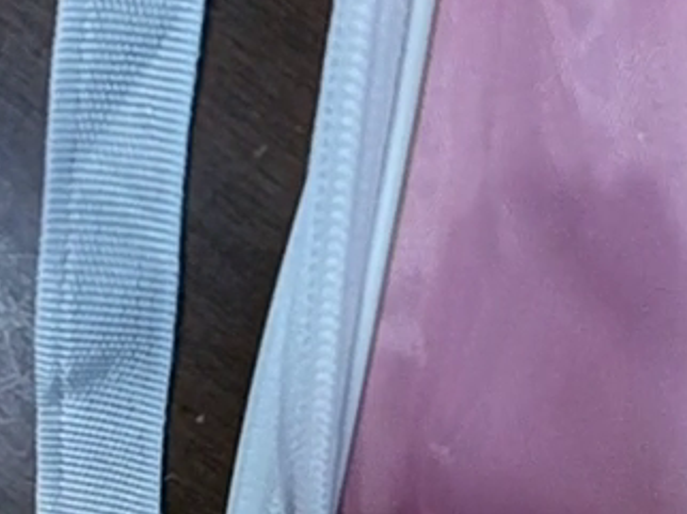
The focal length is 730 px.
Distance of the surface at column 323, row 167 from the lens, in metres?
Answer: 0.090 metres
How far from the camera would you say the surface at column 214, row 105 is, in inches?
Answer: 3.6 inches
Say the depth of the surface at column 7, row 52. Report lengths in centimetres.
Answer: 8.5 centimetres
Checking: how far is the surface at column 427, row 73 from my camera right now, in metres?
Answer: 0.088 metres
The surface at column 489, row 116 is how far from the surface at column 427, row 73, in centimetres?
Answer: 1.0 centimetres
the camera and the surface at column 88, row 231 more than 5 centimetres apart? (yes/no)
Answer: yes
